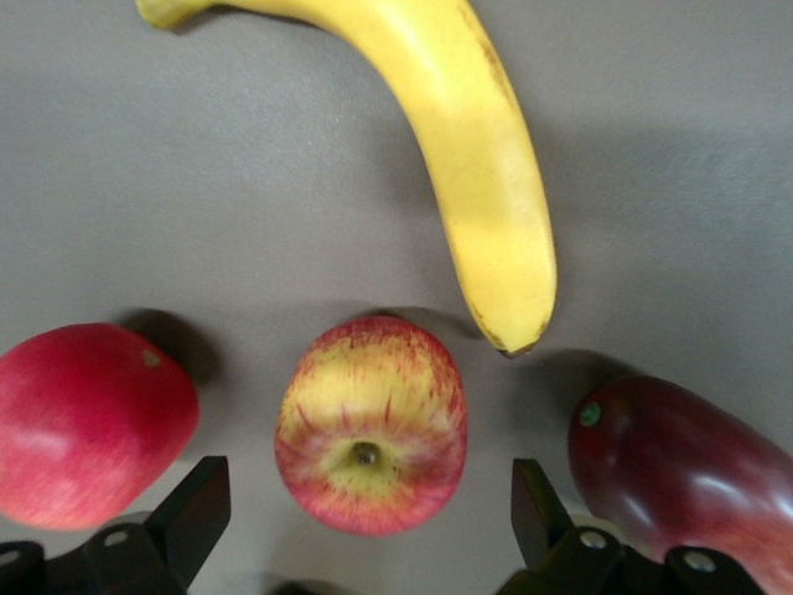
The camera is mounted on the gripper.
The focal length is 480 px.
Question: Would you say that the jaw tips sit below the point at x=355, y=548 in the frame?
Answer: No.

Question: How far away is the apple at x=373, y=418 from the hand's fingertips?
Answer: 0.03 metres from the fingertips.

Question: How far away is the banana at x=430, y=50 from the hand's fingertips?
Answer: 0.14 metres from the fingertips.

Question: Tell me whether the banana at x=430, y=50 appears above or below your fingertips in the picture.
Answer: The banana at x=430, y=50 appears above the fingertips in the picture.

